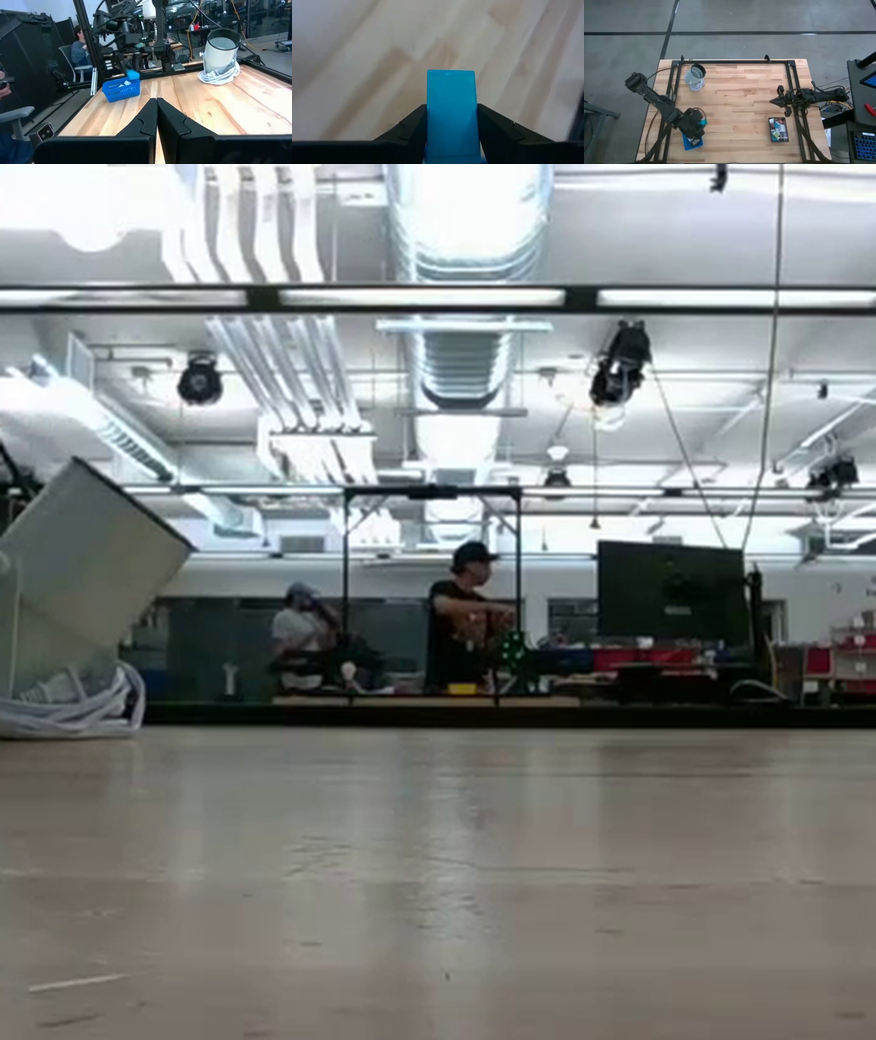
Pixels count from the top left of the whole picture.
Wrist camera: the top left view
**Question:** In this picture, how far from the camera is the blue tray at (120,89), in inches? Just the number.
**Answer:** 22.9

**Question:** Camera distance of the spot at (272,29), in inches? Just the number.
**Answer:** 169.4

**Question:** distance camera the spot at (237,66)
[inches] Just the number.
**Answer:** 22.4

